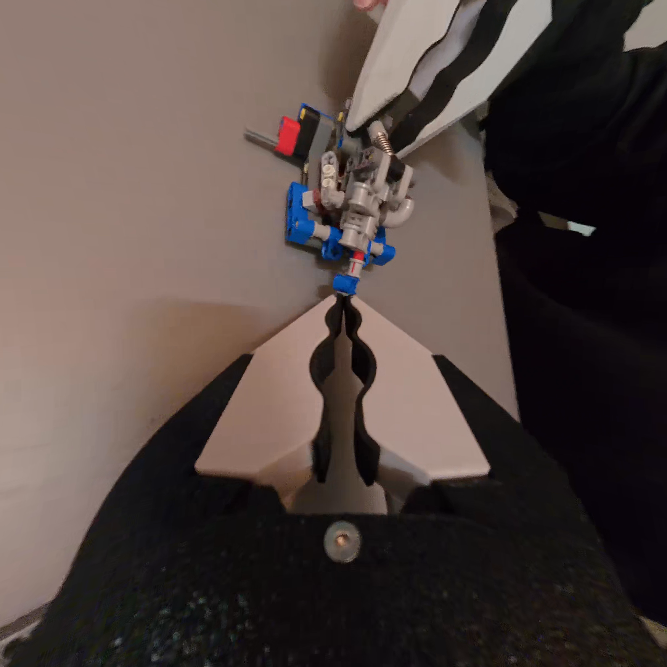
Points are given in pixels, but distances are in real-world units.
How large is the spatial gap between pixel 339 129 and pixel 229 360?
4.95 inches

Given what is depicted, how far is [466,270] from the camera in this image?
25.2cm

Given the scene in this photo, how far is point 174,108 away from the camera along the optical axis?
135 millimetres

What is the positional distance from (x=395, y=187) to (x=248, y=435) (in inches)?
4.64

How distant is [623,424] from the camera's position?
21.0cm

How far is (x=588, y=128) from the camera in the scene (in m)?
0.273

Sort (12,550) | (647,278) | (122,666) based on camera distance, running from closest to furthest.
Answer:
(122,666) < (12,550) < (647,278)

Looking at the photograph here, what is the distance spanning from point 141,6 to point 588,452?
14.53 inches

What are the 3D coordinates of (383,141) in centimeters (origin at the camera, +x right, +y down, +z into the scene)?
(2.2, -8.6, 13.5)

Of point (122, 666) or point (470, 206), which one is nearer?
point (122, 666)

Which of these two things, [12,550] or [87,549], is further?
[12,550]

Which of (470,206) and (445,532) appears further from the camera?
(470,206)

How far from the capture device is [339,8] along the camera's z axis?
0.698ft

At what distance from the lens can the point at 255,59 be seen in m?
0.164

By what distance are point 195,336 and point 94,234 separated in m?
0.049

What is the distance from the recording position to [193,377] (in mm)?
123

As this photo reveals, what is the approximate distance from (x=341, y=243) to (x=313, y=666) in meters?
0.130

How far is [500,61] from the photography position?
143 millimetres

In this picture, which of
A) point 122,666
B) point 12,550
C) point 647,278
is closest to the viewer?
point 122,666

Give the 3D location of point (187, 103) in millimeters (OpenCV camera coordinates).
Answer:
(-65, -103, 139)

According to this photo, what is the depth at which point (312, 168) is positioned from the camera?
0.163 m

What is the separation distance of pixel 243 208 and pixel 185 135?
1.44 inches

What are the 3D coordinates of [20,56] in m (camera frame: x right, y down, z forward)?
(-0.106, -0.095, 0.108)
